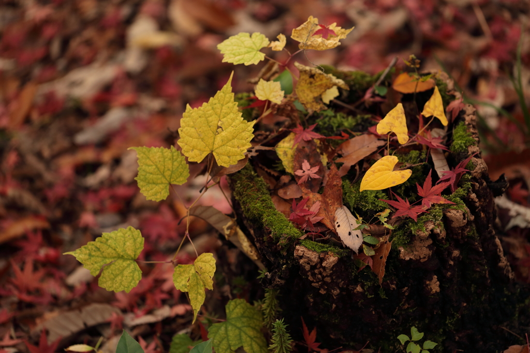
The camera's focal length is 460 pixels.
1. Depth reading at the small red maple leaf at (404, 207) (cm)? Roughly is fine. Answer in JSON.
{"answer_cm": 47}
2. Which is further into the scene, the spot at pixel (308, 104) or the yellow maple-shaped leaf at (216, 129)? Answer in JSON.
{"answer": "spot at pixel (308, 104)"}
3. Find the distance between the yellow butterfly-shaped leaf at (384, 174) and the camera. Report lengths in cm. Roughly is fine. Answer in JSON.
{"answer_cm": 46}
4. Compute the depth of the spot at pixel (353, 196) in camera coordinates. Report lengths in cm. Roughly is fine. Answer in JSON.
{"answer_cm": 51}
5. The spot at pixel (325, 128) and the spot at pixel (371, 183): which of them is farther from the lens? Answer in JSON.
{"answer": "spot at pixel (325, 128)"}
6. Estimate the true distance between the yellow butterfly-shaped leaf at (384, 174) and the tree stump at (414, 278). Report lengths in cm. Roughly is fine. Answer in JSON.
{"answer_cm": 11}
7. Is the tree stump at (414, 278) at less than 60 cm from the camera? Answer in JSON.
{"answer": true}
